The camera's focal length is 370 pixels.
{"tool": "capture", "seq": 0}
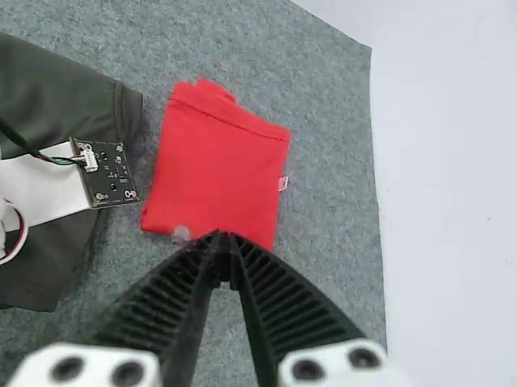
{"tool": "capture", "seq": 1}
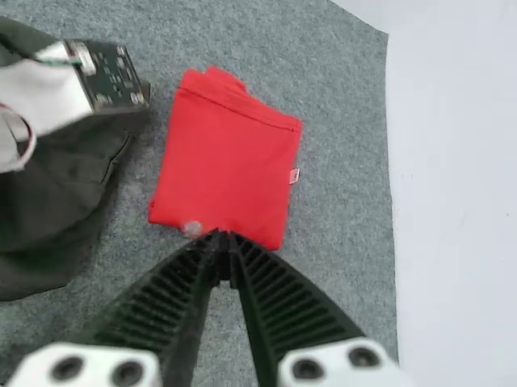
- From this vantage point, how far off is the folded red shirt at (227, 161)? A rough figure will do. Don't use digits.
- Three hundred eighty millimetres.
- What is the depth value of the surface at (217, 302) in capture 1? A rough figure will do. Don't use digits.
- Three hundred sixty-seven millimetres.
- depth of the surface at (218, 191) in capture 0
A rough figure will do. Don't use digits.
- Three hundred eighty-four millimetres.
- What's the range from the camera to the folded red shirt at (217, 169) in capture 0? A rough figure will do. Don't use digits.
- Three hundred ninety millimetres.
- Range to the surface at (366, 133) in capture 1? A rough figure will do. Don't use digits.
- Five hundred fifty-nine millimetres.
